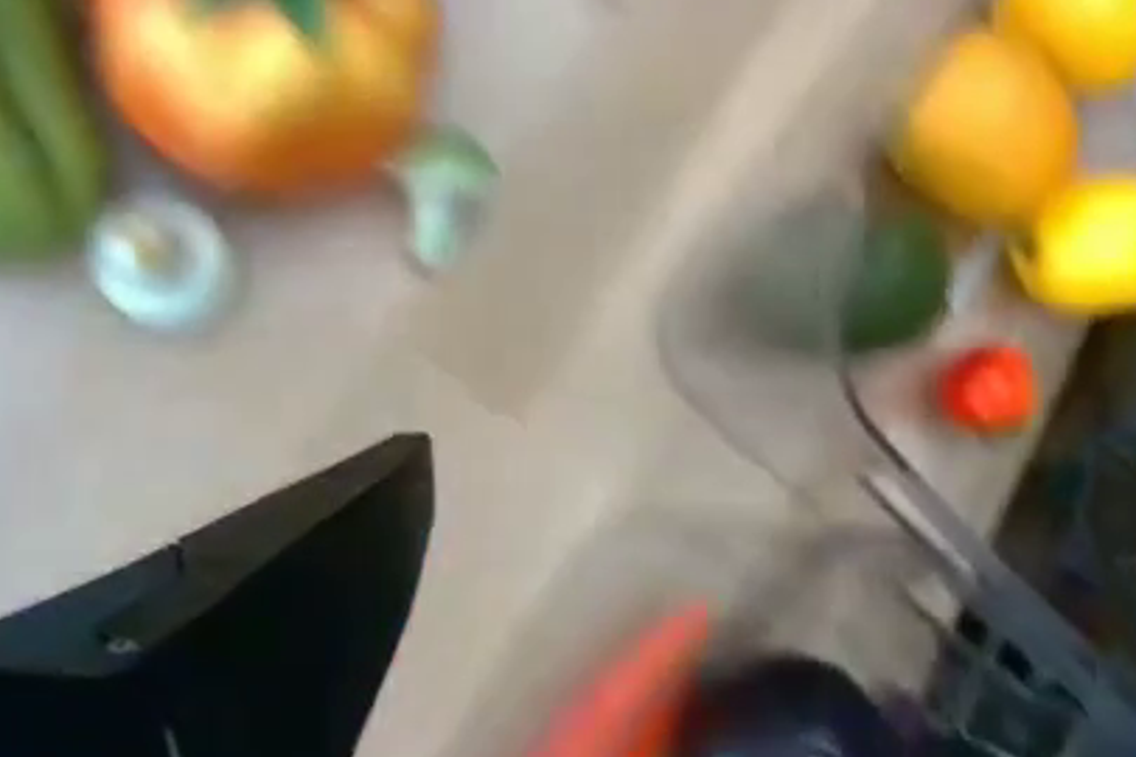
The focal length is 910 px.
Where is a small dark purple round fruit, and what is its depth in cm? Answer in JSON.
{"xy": [792, 749], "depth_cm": 26.1}
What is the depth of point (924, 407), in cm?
33.9
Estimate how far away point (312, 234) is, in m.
0.244
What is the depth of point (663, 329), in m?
0.291
